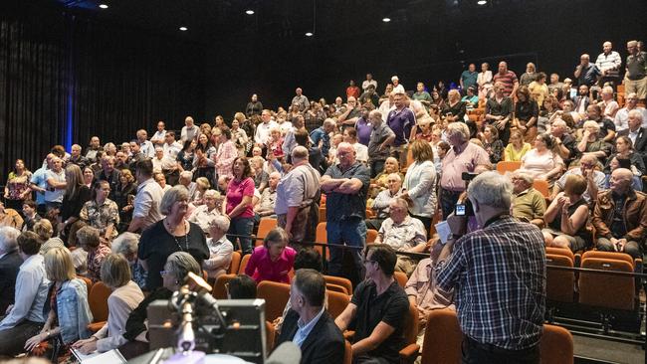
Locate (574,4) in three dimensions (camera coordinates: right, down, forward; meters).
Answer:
(5.99, -4.23, 14.52)

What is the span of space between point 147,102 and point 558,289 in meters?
13.9

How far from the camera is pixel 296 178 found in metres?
4.89

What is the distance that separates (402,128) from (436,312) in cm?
588

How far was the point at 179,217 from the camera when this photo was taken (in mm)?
3902

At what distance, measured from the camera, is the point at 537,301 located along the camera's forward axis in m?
2.41

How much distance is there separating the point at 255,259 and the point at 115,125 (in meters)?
12.4

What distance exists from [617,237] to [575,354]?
6.13 feet

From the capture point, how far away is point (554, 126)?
7.58 metres

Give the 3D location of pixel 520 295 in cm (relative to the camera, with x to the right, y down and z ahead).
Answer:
(76, 44, 234)

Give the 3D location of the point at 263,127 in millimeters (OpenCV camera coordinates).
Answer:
(-1152, -1037, 11648)

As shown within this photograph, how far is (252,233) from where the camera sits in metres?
6.73

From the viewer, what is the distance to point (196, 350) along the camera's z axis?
1102 millimetres

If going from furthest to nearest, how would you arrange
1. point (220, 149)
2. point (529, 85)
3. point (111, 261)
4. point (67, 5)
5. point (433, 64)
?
point (433, 64), point (67, 5), point (529, 85), point (220, 149), point (111, 261)

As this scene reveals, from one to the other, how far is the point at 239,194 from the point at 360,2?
11.1 metres

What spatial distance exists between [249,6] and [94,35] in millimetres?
3863

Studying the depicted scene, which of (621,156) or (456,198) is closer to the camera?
(456,198)

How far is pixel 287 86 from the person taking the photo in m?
18.3

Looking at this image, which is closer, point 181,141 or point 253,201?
point 253,201

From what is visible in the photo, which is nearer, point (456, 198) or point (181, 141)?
point (456, 198)

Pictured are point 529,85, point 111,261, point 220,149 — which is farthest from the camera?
point 529,85

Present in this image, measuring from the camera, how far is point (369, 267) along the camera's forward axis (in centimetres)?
346

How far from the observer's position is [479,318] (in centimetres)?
239
